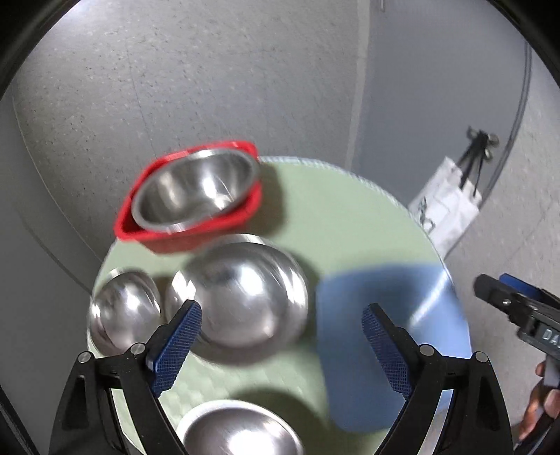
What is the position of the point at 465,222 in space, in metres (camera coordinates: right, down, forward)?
(0.660, -0.063, 0.561)

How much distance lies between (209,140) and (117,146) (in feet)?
1.360

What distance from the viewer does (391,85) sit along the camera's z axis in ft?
2.458

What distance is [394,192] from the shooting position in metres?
1.057

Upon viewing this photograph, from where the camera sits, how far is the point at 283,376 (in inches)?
7.89

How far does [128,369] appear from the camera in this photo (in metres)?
0.049

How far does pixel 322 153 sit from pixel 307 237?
99.2 cm

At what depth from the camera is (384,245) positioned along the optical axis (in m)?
0.311

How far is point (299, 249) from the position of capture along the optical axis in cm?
30.7

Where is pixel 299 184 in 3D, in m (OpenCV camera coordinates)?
(0.033, -0.104, 0.396)

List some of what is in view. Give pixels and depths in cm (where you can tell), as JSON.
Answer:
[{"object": "round green table", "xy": [336, 217], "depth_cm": 34.5}, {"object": "blue mat", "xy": [346, 338], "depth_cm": 22.7}, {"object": "steel bowl", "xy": [196, 191]}, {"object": "red tub", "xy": [224, 219], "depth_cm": 25.0}]

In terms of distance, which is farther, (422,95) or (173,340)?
(422,95)

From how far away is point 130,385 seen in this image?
0.137 feet

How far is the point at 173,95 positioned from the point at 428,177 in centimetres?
114.3

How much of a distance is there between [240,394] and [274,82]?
1.005 metres

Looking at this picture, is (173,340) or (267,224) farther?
(267,224)

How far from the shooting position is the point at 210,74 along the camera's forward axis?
1.997 ft

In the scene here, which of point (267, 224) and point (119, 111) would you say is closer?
point (267, 224)
